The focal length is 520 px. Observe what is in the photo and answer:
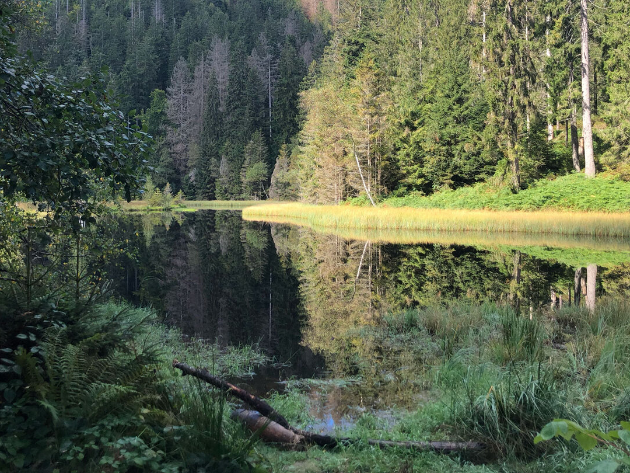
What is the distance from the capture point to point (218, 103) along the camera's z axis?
71803mm

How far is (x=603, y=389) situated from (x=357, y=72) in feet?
94.4

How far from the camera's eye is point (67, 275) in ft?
15.4

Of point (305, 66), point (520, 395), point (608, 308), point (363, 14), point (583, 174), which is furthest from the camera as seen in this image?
point (305, 66)

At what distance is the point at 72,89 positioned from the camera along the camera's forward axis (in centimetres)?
313

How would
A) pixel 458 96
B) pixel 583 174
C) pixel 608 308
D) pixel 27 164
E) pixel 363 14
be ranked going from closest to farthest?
pixel 27 164 < pixel 608 308 < pixel 583 174 < pixel 458 96 < pixel 363 14

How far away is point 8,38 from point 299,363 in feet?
15.4

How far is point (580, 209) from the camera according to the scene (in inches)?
969

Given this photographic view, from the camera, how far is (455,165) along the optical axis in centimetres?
3327

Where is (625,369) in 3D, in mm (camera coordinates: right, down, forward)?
(2900, 1240, 4740)

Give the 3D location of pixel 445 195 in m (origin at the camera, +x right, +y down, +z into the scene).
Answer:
(8.20, -2.55, 32.18)

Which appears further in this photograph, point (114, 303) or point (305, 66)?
point (305, 66)

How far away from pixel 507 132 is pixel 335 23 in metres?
50.4

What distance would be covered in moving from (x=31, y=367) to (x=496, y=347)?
4615 millimetres

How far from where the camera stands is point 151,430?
2.97 metres

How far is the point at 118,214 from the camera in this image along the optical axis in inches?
442

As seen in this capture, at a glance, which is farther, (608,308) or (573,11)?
(573,11)

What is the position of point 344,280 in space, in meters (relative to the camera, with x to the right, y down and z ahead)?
(0.77, 1.13, 13.40)

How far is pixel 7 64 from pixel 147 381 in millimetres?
2015

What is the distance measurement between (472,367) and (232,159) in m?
62.5

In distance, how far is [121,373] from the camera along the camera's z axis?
3.22 meters

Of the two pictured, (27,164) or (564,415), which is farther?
(564,415)

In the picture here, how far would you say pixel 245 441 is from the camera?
3.01 metres
